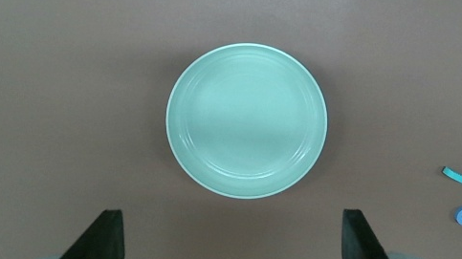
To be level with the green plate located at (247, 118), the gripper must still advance 313 mm.
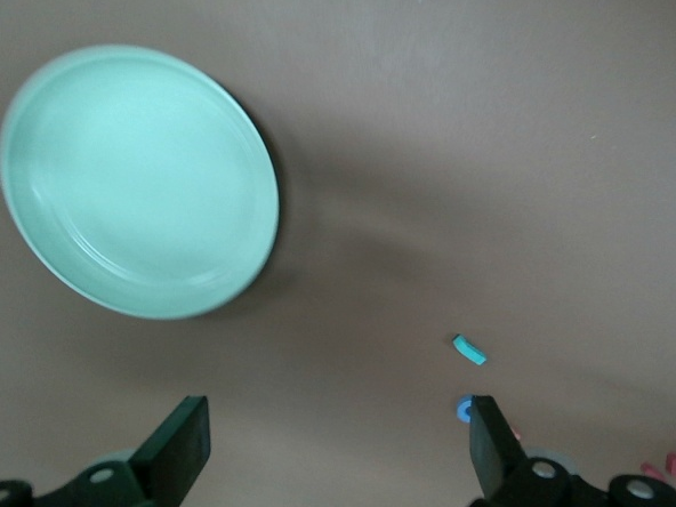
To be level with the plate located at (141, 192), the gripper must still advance 185 mm.
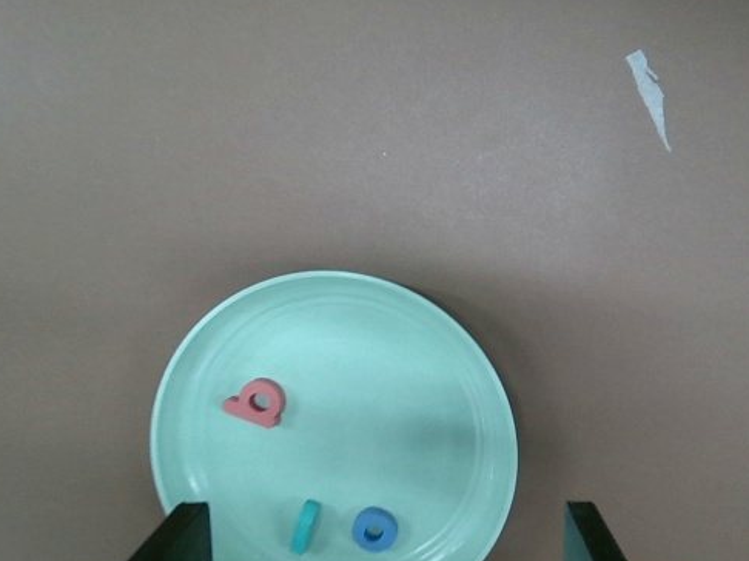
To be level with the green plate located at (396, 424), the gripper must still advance 170 mm.
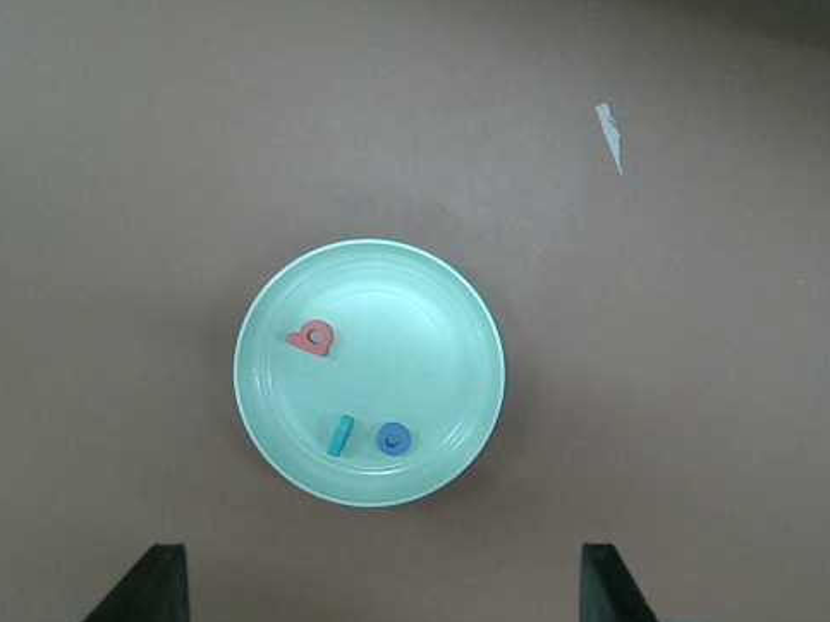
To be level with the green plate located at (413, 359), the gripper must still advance 344 mm.
